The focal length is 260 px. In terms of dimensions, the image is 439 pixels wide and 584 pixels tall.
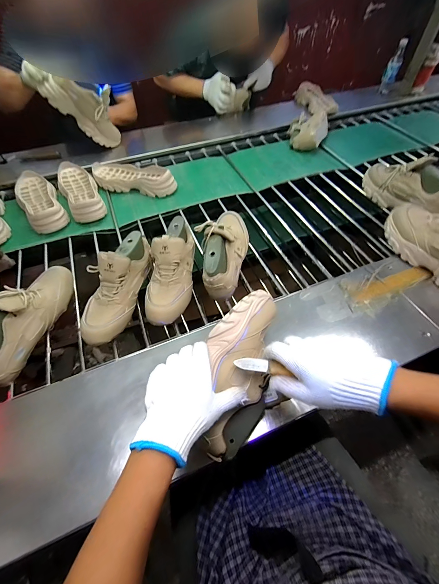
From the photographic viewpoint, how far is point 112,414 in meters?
0.47

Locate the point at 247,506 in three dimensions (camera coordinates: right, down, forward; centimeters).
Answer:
(5.5, 41.8, 51.3)

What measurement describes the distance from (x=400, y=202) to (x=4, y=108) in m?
1.49

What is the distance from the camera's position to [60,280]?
61.9cm

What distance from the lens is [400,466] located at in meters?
1.00

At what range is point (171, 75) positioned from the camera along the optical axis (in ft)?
3.70

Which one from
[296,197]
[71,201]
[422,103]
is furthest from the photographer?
[422,103]

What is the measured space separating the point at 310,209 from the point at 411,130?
854 millimetres

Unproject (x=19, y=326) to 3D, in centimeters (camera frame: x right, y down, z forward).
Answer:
(-39.8, 6.9, 52.4)

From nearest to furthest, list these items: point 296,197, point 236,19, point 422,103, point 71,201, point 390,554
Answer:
point 390,554
point 71,201
point 296,197
point 236,19
point 422,103

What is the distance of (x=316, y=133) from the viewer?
103.3 centimetres

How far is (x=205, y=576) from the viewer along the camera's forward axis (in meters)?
0.43

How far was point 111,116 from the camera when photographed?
3.736ft

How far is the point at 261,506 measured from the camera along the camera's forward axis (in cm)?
51.1

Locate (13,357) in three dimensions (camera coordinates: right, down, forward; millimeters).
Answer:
(-400, 128, 512)

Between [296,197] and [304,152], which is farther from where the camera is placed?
[304,152]

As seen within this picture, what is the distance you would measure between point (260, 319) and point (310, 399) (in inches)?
6.43

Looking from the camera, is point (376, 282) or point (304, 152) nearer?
point (376, 282)

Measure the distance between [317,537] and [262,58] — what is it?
5.023ft

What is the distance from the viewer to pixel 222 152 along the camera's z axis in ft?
3.62

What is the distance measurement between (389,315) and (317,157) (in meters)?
0.79

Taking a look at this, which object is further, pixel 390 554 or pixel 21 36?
pixel 21 36

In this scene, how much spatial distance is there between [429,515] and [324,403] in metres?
1.07
